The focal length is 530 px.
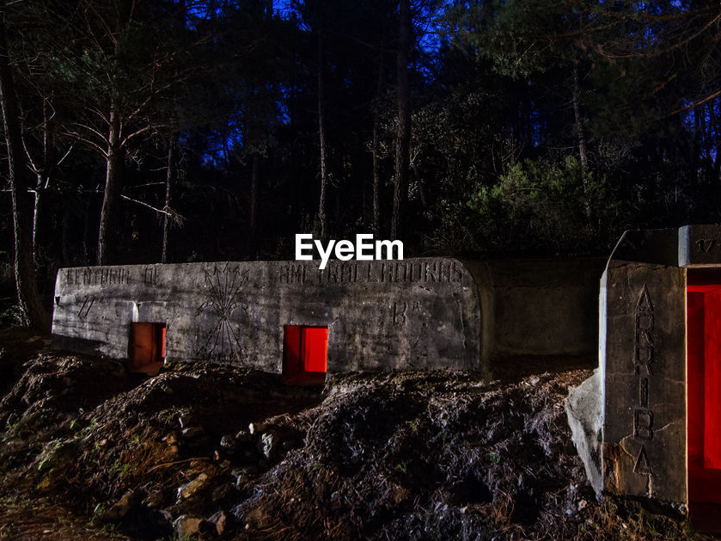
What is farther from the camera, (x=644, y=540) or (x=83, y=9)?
(x=83, y=9)

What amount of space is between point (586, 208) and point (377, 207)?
18.6 feet

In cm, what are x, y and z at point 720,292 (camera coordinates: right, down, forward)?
(367, 23, 501)

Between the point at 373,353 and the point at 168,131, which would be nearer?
the point at 373,353

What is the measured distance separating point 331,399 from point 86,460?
101 inches

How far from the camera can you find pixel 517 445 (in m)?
4.69

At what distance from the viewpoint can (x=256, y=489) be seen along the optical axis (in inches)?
196

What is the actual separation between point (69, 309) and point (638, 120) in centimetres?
1015

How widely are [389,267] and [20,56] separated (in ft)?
28.5

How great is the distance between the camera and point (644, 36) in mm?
7287

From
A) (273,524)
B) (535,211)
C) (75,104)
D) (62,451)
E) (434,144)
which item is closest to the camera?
(273,524)

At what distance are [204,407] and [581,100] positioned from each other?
9.29 metres

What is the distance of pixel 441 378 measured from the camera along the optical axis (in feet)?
19.4

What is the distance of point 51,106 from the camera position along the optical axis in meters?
11.9

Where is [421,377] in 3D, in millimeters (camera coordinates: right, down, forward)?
(710, 1194, 6020)

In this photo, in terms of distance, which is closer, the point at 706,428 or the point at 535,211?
the point at 706,428

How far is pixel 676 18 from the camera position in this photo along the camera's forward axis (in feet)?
21.4

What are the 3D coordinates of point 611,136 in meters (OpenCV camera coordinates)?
(5.03, -2.68, 9.99)

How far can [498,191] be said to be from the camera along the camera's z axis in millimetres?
10580

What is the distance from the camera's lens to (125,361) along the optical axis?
8.83 metres

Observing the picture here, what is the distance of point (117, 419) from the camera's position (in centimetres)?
655

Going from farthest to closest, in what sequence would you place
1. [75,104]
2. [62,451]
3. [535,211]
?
1. [75,104]
2. [535,211]
3. [62,451]

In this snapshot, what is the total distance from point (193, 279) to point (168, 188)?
25.1 ft
